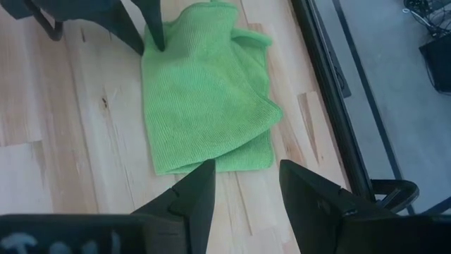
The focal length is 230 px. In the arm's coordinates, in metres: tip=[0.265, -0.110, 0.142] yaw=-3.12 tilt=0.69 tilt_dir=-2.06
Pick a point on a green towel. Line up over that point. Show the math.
Green towel: at (212, 113)
Where the gripper would land: (183, 175)
Gap right in the picture ≈ 0.026 m
Gap up in the picture ≈ 0.068 m
Picture right, in the arm's axes = (cos(yaw), sin(yaw)) = (cos(-3.12), sin(-3.12)) = (-1.000, -0.022)
Picture up, in the arm's axes = (-sin(yaw), cos(yaw)) = (0.022, -1.000)
Move = gap right × picture right + gap up × picture up = 0.026 × (-1.000, -0.022) + 0.068 × (0.022, -1.000) = (-0.025, -0.069) m
Goal = tip + move = (0.265, -0.110) + (-0.025, -0.069) = (0.240, -0.179) m
Length of the move = √((-0.025)² + (-0.069)²) = 0.073 m
Lined up before the move (within 0.02 m)? 0.073 ≥ 0.02, so no
